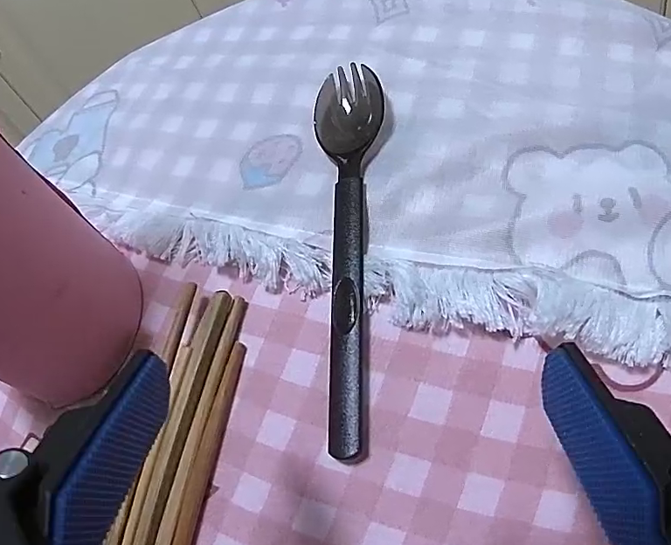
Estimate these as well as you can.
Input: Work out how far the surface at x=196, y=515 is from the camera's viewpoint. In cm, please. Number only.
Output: 17
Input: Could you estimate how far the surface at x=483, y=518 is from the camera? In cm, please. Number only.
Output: 15
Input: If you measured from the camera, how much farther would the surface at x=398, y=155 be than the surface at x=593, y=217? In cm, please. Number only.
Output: 4
